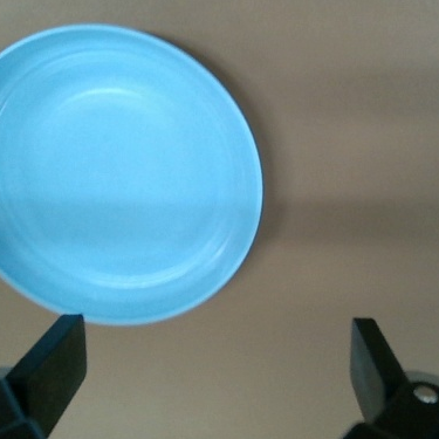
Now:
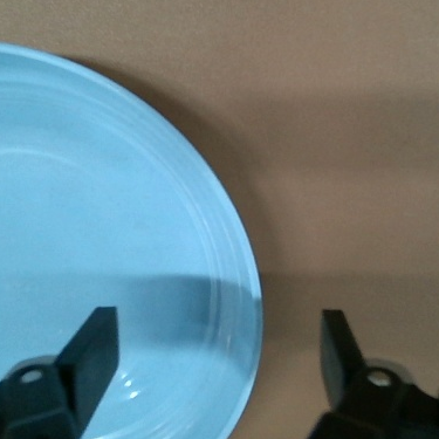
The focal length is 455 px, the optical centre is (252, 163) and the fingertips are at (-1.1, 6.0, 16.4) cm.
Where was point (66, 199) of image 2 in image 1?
[142, 125]
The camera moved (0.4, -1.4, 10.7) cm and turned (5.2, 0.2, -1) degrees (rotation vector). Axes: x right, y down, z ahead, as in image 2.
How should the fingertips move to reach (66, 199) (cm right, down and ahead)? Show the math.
In image 1: (142, 125)
Lens distortion: small
Corrected for the turn = (142, 125) rotated by (-5.2, -0.2, 1) degrees = (141, 164)
Shift in x = 141 − 66 = 75 px
Pixels from centre = 141 − 252 = -111 px
Depth = (focal length × move right − pixels from centre × move ahead) / shift = (455 × 0.4 − (-111) × 10.7) / 75 = (182 − (-1187.7)) / 75 = 1369.7 / 75 = 18.3 cm
Right of the camera = (x − centre x) × depth / focal length = (66 − 252) × 18.3 / 455 = -7.5 cm
Down from the camera = (y − centre y) × depth / focal length = (199 − 163) × 18.3 / 455 = 1.4 cm
Offset = (right, down, depth) − fingertips = (-7.5, 1.4, 18.3) − (-1.1, 6.0, 16.4) = (-6.4, -4.6, 1.9) cm
Between the fingers? no
